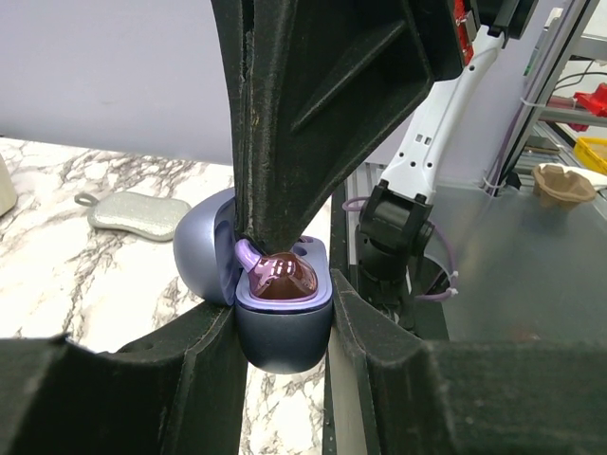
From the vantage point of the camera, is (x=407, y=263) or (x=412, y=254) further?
(x=407, y=263)

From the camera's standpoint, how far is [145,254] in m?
0.530

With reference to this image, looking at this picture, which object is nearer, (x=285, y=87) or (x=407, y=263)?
(x=285, y=87)

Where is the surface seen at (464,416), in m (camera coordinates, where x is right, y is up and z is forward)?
(0.014, -0.016, 0.033)

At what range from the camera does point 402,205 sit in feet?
1.429

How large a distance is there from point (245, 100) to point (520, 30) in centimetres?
40.3

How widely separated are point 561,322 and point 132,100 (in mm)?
812

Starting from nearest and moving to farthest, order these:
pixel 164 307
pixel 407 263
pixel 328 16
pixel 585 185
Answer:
pixel 328 16, pixel 164 307, pixel 407 263, pixel 585 185

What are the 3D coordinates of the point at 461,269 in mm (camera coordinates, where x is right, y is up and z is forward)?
(240, -58, 571)

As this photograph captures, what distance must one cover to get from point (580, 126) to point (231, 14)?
1.449 meters

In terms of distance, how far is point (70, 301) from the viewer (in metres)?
0.457

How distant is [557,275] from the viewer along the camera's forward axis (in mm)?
583

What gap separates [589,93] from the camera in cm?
116.3

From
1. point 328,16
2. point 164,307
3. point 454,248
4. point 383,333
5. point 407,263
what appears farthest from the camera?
point 454,248

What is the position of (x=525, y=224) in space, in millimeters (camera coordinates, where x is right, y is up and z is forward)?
(406, 14, 680)

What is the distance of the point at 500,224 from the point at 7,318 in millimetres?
753

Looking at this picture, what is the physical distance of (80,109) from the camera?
728mm

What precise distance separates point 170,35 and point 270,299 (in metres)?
0.673

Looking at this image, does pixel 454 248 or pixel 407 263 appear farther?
pixel 454 248

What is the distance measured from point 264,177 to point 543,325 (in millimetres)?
544

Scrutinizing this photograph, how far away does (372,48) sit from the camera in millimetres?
110

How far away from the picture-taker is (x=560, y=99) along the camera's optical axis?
114.5 cm

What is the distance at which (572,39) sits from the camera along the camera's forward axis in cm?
56.2
